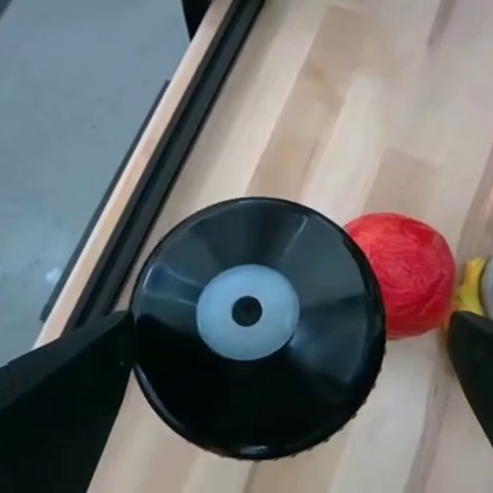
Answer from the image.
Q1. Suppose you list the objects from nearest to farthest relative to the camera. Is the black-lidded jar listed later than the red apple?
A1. no

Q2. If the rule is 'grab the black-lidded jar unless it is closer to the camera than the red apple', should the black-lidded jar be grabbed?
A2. no

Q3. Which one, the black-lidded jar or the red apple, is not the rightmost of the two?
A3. the black-lidded jar

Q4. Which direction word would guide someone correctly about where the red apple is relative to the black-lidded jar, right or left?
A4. right

